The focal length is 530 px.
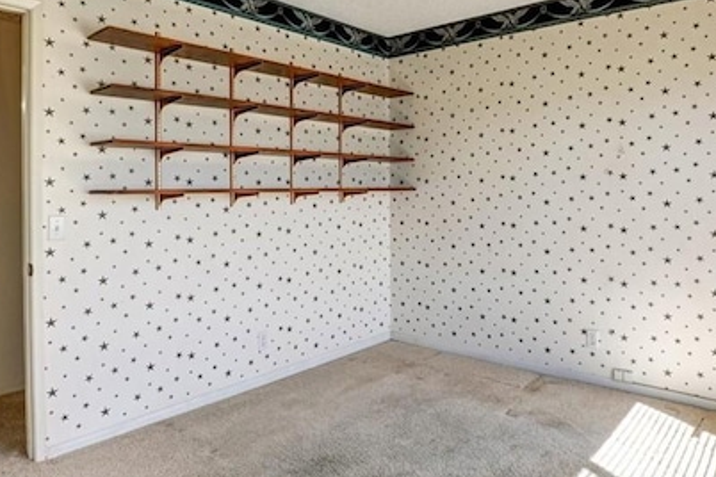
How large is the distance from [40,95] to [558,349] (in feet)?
11.0

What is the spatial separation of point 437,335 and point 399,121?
1.76 metres

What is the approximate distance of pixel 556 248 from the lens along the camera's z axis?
3.53m

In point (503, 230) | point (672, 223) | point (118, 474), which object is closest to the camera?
point (118, 474)

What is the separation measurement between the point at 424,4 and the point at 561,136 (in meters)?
1.27

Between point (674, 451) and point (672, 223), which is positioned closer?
point (674, 451)

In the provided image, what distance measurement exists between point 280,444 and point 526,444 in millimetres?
1218

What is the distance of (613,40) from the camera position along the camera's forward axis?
3184mm

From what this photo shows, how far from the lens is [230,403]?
3275mm

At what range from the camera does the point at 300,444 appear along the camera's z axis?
2.74 metres

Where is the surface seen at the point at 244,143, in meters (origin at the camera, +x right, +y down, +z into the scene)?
(-0.72, -0.62, 3.40)

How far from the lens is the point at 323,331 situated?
157 inches

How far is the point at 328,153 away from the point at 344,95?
64 cm

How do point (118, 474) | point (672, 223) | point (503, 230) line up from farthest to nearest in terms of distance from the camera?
point (503, 230)
point (672, 223)
point (118, 474)

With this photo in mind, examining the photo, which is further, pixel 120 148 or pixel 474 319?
pixel 474 319

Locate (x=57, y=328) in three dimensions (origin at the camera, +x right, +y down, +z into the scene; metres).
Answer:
(-1.44, 0.42, 2.63)

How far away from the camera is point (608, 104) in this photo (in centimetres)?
324

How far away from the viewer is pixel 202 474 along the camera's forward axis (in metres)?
2.46

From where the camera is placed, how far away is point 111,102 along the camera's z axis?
9.00 ft

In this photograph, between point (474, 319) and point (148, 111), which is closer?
point (148, 111)

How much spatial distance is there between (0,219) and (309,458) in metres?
2.56

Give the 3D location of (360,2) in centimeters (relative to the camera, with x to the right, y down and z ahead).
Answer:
(2, -157, 344)

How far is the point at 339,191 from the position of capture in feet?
12.6
